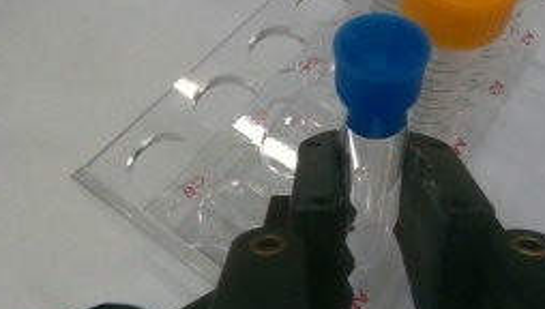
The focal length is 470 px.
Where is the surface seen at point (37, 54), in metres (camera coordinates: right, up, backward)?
(-0.115, 0.049, -0.243)

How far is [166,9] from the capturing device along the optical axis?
253 millimetres

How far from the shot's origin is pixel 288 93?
133 millimetres

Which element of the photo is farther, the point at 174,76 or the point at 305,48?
the point at 174,76

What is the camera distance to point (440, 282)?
0.074 metres

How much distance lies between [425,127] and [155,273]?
0.123 m

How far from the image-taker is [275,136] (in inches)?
4.64

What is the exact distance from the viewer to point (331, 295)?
79 mm

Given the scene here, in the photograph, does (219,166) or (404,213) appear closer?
(404,213)

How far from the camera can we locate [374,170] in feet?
0.270

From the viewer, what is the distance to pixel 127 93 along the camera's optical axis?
0.226 metres

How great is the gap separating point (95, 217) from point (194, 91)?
8.8 cm

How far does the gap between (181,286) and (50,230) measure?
0.059 meters

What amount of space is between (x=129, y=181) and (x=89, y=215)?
0.085 m

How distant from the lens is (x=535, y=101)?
20.5cm

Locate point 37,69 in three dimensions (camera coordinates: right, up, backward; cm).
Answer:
(-11.2, 4.1, -23.7)

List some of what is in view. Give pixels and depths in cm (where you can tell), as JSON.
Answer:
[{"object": "clear rack", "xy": [196, 181]}, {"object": "blue cap", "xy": [380, 71], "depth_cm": 6.1}]

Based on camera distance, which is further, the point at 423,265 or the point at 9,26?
the point at 9,26
